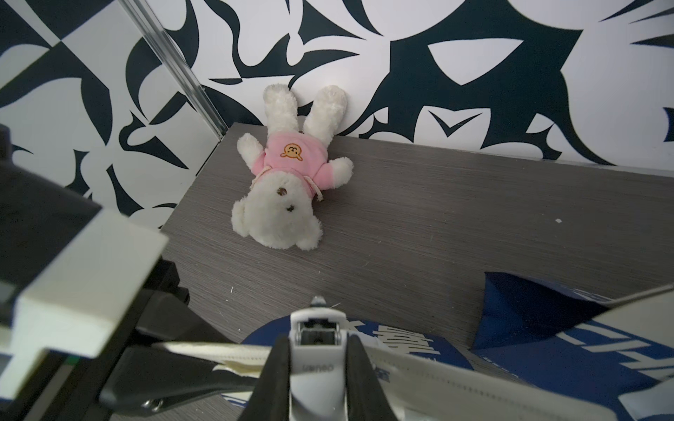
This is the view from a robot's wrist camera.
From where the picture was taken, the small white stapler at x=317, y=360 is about 8 centimetres away.
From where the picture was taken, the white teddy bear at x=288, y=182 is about 37 centimetres away.
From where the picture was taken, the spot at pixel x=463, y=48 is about 34 centimetres away.
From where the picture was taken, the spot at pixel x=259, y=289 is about 41 centimetres away.
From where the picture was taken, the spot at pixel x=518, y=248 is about 35 centimetres away.
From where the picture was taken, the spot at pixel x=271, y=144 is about 44 centimetres away.
